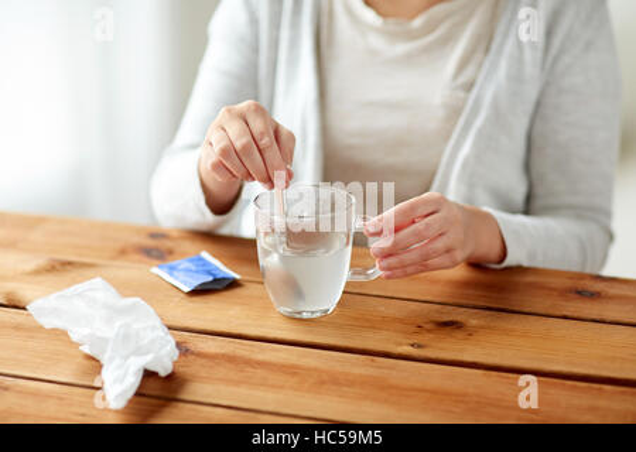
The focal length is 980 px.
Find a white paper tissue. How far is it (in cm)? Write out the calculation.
Pixel: (110, 334)
Opposite edges: (53, 294), (166, 375)
Size in the image = sqrt((166 - 53)^2 + (375 - 294)^2) = 139 px
Physical size: about 10.7 cm
Distance from the camera = focal length * physical size / size in the image = 980 * 10.7 / 139 = 75.4 cm
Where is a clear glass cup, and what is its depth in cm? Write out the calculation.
Pixel: (308, 247)
Opposite edges: (307, 185), (308, 318)
Size in the image = sqrt((308 - 307)^2 + (318 - 185)^2) = 133 px
Physical size: about 10.8 cm
Distance from the camera = focal length * physical size / size in the image = 980 * 10.8 / 133 = 79.6 cm
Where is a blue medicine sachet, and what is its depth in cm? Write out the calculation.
Pixel: (197, 273)
Opposite edges: (150, 270), (239, 276)
Size in the image = sqrt((239 - 150)^2 + (276 - 270)^2) = 89 px
Physical size: about 8.1 cm
Distance from the camera = focal length * physical size / size in the image = 980 * 8.1 / 89 = 89.2 cm
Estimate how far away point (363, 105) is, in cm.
115.9
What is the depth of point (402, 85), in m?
1.147
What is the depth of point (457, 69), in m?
1.131
